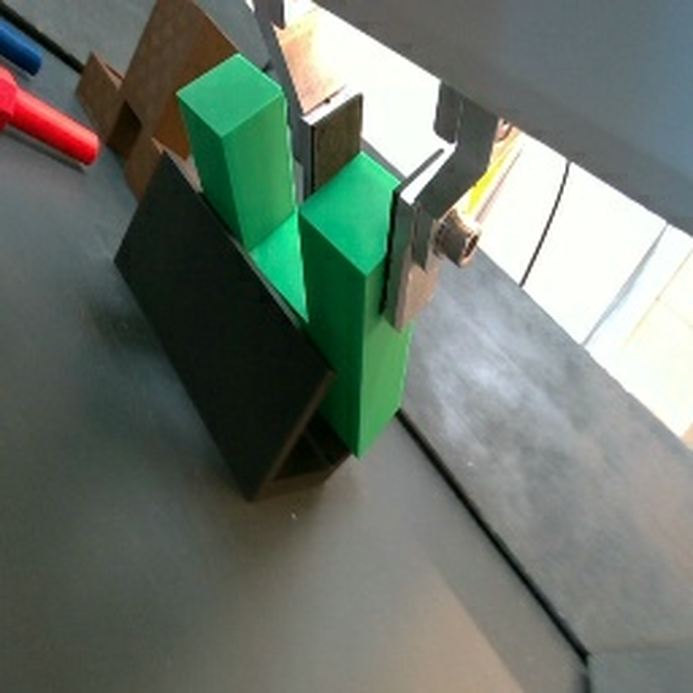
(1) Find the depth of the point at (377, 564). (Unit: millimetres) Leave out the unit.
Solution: 191
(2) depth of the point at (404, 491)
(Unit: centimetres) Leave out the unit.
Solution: 27.5
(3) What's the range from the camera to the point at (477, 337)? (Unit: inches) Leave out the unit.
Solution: 16.6
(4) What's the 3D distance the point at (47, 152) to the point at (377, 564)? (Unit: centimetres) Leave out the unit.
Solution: 24.3
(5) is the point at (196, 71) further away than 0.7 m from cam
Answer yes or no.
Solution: no
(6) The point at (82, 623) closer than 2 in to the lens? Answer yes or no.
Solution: no
